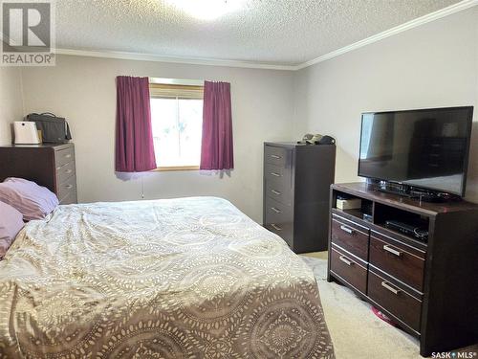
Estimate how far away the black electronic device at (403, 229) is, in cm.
215.6
